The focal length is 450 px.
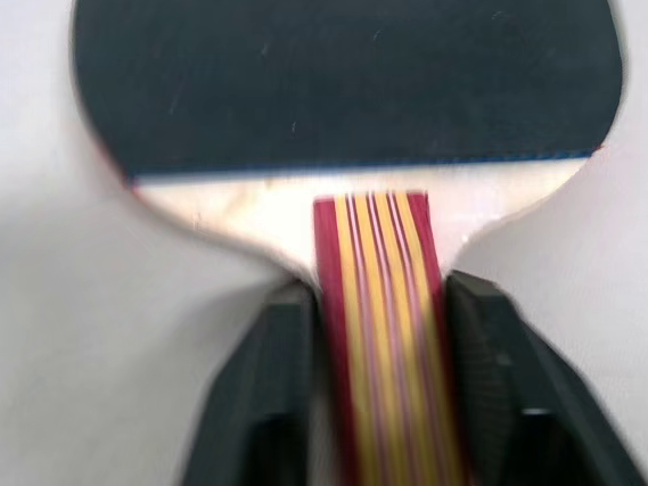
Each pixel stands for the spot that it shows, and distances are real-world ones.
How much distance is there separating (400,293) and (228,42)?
7.5cm

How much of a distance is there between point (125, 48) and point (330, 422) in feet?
0.326

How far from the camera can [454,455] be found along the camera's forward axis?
0.075 m

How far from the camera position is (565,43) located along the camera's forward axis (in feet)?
0.406

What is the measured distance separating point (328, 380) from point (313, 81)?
72mm

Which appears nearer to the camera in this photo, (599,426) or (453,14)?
(599,426)

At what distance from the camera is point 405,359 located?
0.082 m

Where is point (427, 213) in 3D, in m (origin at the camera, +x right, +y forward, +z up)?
(0.023, 0.099, 0.007)

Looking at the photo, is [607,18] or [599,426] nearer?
[599,426]

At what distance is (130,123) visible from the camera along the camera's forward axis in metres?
0.103

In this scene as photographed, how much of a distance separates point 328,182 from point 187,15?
0.056m

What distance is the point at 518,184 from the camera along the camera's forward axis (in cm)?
11.0

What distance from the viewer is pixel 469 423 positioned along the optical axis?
73 mm

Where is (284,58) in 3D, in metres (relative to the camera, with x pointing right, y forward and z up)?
(-0.010, 0.113, 0.046)

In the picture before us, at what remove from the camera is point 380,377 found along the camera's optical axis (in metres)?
0.081

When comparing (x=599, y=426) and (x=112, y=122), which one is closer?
(x=599, y=426)

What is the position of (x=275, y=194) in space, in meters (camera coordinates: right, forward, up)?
(-0.011, 0.101, 0.011)

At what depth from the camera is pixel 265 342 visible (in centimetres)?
6.9

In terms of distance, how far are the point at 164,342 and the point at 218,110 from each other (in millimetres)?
57

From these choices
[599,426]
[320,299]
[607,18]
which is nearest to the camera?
[599,426]

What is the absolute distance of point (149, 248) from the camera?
0.383 ft

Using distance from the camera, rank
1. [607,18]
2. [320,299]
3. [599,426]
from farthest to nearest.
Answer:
1. [607,18]
2. [320,299]
3. [599,426]

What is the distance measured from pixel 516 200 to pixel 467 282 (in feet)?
0.119
